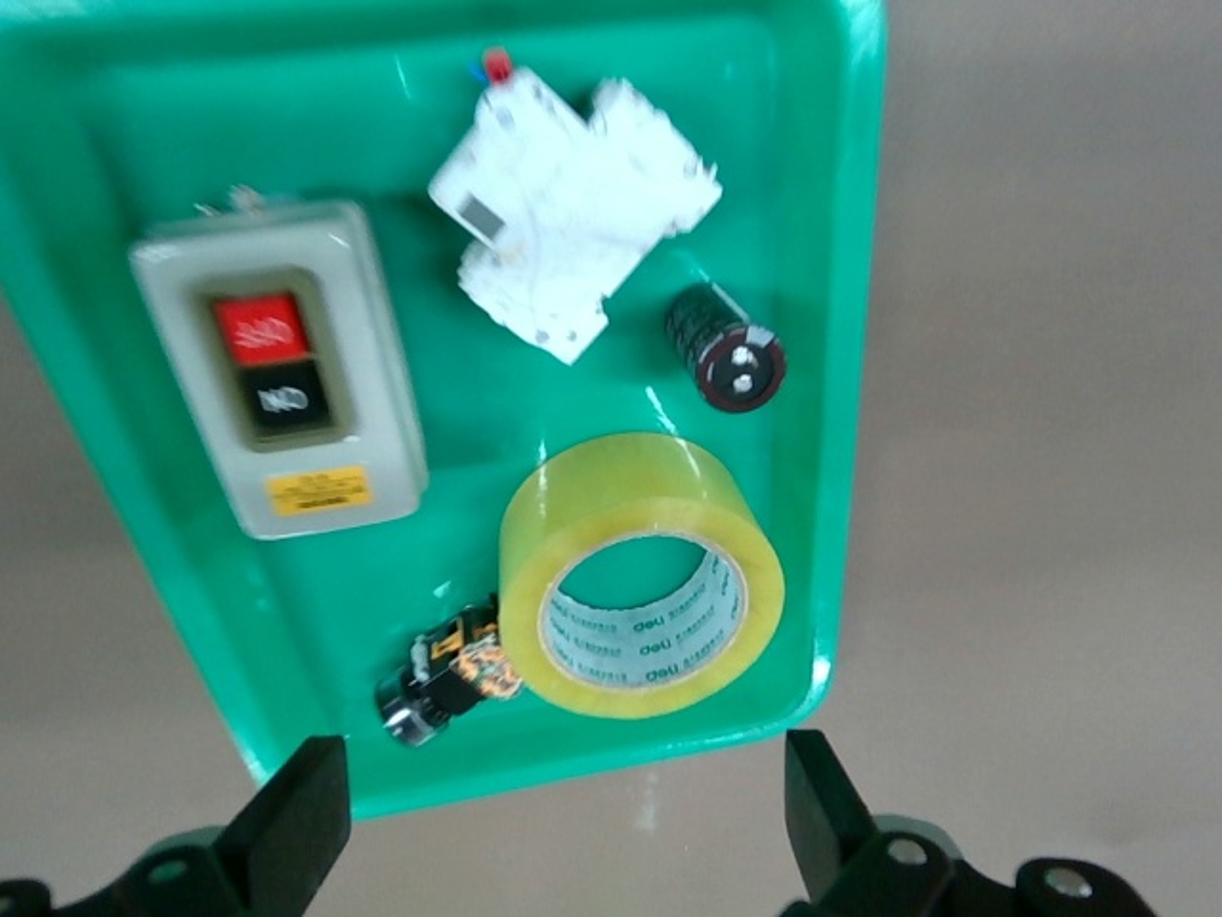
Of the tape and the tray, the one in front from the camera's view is the tray.
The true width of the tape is 0.106 m.
